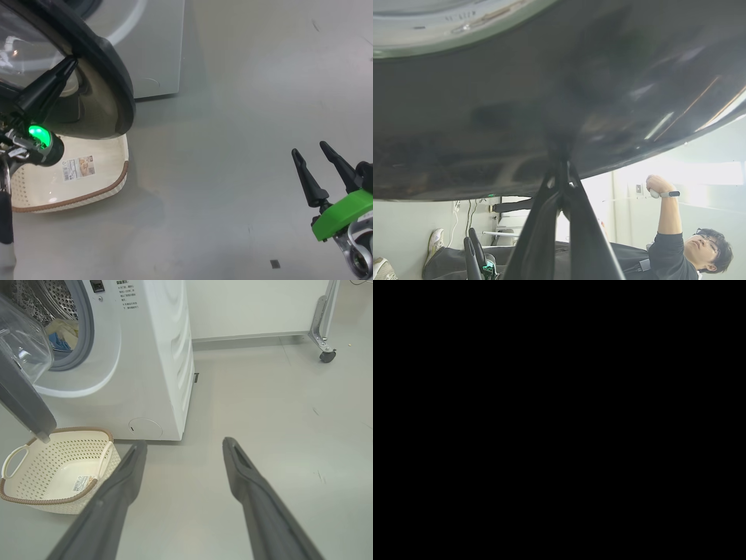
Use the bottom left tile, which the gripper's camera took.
the clothes at (61,328) observed depth: 56.2 centimetres.
the large white front-load washing machine at (155,377) or the spot at (269,355) farther away: The spot at (269,355).
the spot at (363,435) or the small cream-white perforated plastic basket at (46,503) farther away: The spot at (363,435).
the spot at (166,347) depth: 44.8 centimetres.
camera-to-spot at (24,481) distance: 54.0 centimetres.
